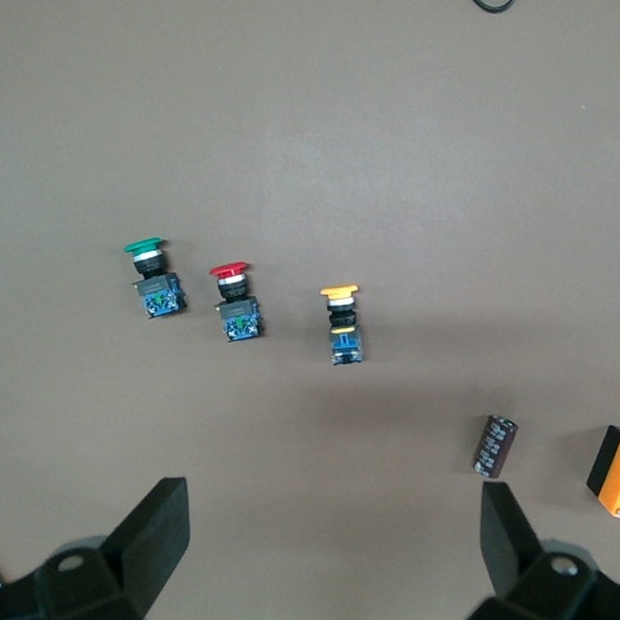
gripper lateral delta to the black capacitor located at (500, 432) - 15.0 cm right
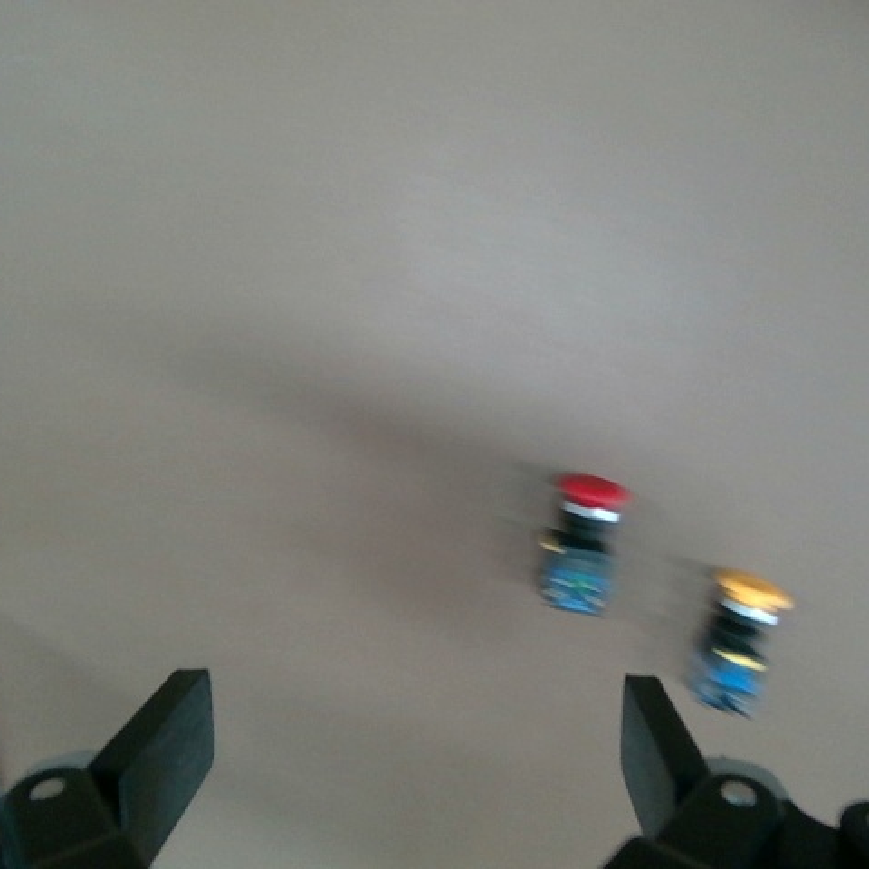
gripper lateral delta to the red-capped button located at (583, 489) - 8.0 cm right
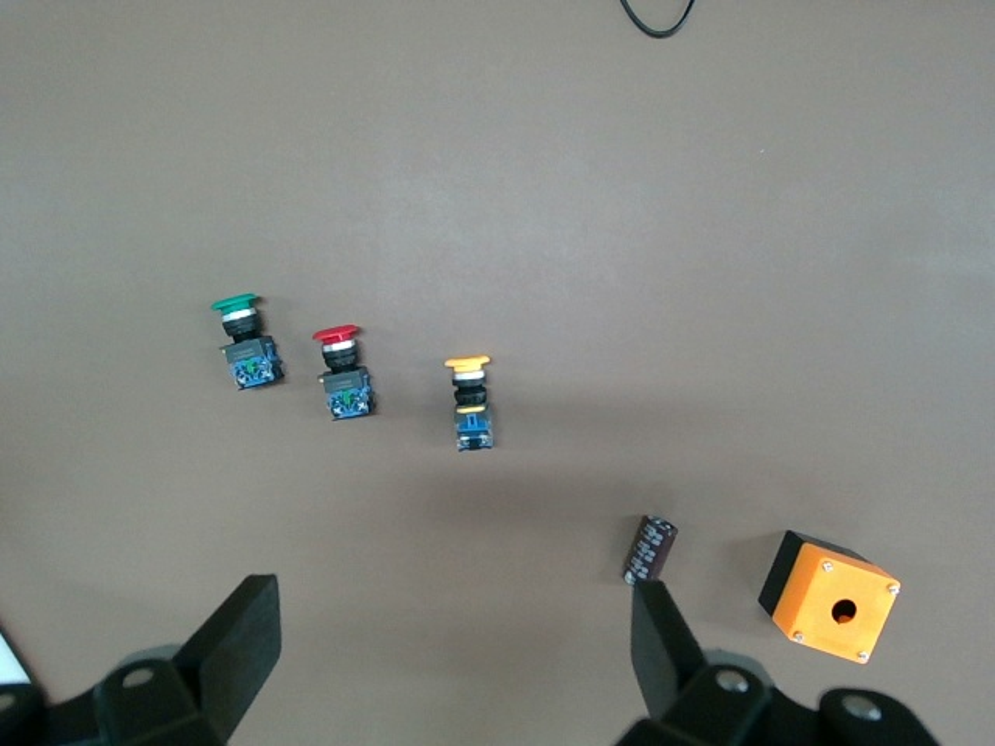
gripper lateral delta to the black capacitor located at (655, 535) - 15.1 cm right
